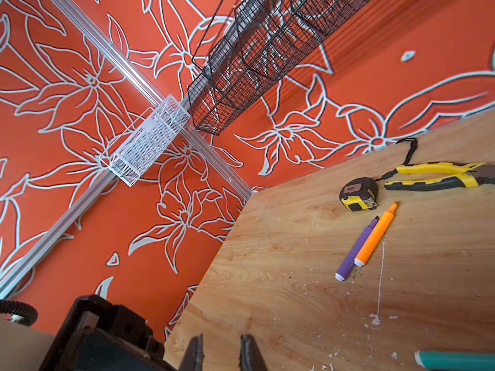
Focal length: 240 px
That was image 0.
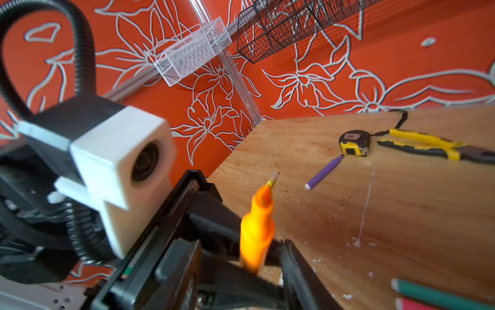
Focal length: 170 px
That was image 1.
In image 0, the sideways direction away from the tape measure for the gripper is left.
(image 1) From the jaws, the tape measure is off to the right as seen in the photo.
